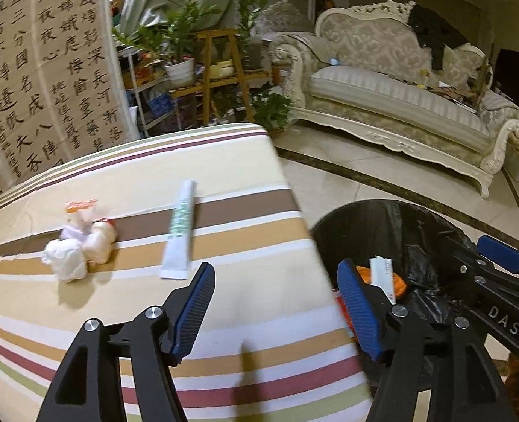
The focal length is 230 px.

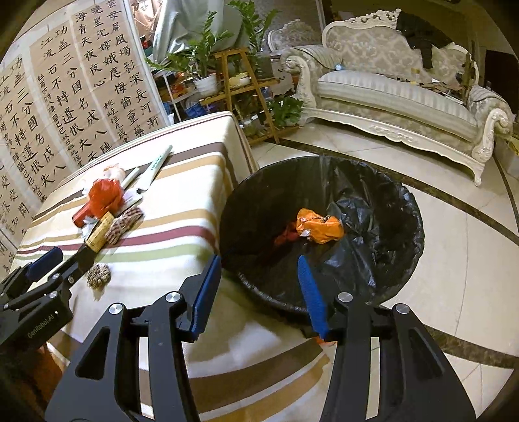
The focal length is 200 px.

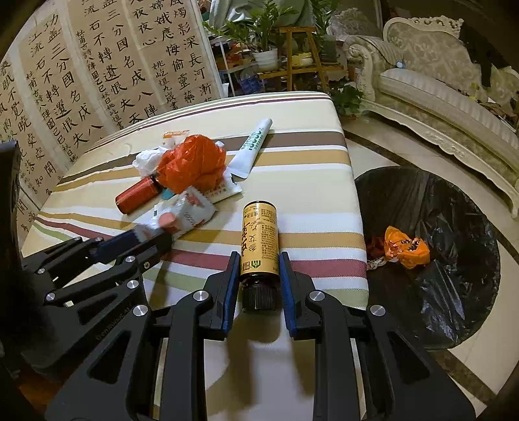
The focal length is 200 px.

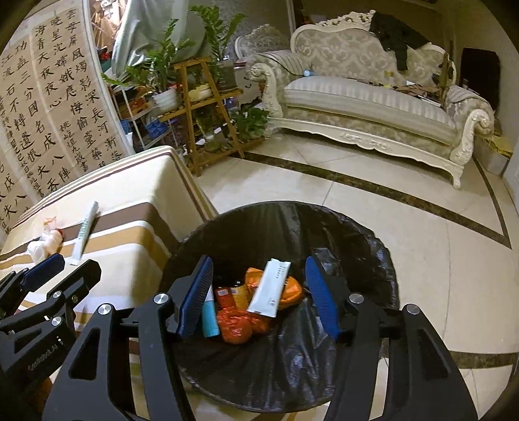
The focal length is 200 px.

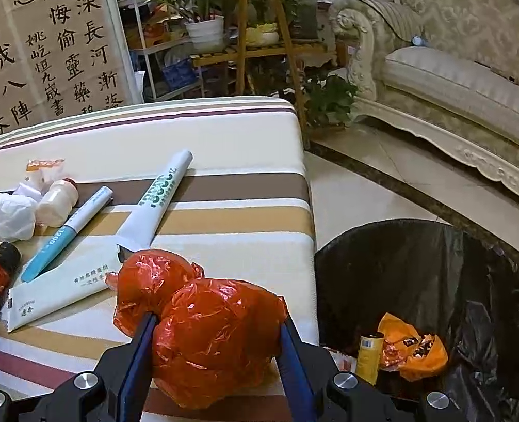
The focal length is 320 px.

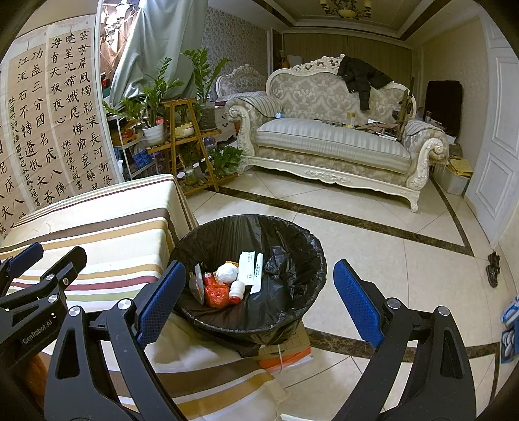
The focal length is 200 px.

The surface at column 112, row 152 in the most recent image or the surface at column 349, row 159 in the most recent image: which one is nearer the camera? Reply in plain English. Pretty sure it's the surface at column 112, row 152 in the most recent image.
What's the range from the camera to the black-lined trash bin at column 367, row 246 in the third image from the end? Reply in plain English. It's roughly 22.0 centimetres from the lens.
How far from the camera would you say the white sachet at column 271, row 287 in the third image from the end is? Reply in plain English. 26.1 centimetres or so.
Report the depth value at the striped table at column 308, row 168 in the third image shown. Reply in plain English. Somewhere near 17.9 centimetres.
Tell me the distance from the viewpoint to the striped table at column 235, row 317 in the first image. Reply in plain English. 13.9 centimetres or so.
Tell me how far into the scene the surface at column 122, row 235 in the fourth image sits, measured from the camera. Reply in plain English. Approximately 18.4 centimetres.
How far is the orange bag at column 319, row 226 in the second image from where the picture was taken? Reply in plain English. I'd say 30.4 centimetres.
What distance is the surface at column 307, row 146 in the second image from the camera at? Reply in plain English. Estimated at 137.7 centimetres.
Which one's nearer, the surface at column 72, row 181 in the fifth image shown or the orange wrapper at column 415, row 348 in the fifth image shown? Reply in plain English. The surface at column 72, row 181 in the fifth image shown is the nearer one.
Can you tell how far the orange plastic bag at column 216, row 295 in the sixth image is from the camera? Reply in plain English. About 32.5 centimetres.
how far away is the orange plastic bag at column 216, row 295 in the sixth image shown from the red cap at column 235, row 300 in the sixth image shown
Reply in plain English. 3.4 centimetres or so.
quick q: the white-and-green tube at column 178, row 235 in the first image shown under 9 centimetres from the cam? No
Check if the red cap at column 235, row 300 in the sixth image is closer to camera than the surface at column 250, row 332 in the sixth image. No
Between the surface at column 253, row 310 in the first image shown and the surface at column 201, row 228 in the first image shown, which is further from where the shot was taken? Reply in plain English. The surface at column 201, row 228 in the first image shown is deeper.
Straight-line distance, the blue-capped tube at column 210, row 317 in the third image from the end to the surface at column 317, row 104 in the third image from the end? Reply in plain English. My estimate is 135.2 centimetres.
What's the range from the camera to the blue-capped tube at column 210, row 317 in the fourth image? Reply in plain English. Looks like 23.0 centimetres.
